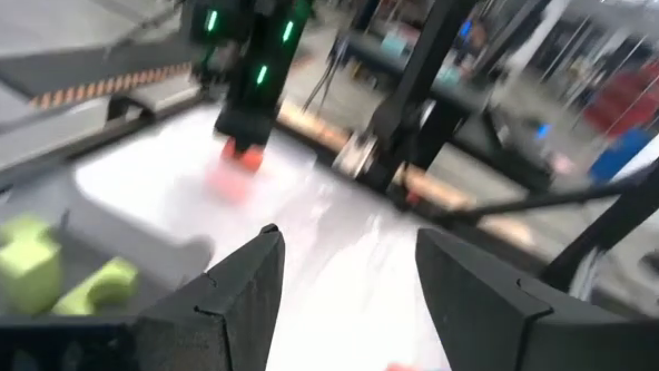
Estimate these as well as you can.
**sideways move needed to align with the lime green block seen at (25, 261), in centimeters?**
24.0 centimeters to the left

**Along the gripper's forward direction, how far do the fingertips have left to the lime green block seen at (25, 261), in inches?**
~5.6 inches

